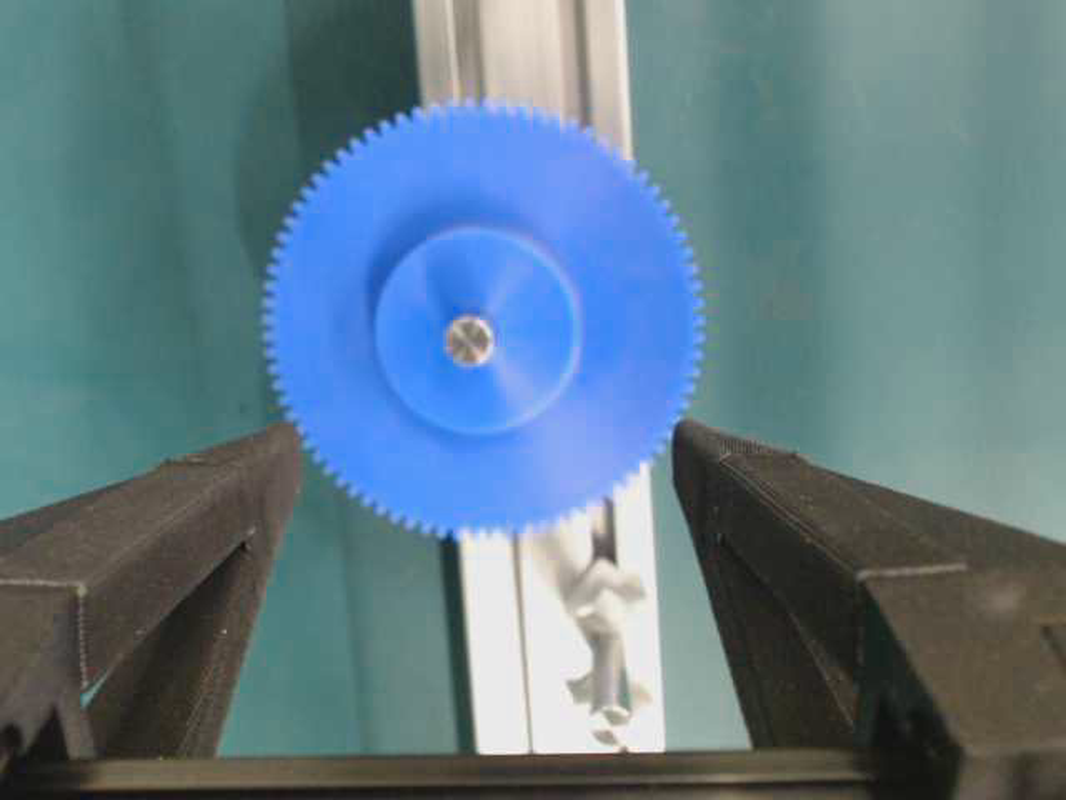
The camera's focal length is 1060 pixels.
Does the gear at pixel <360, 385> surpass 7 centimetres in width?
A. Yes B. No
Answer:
A. Yes
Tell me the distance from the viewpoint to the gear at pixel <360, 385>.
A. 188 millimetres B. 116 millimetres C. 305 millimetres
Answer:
C. 305 millimetres
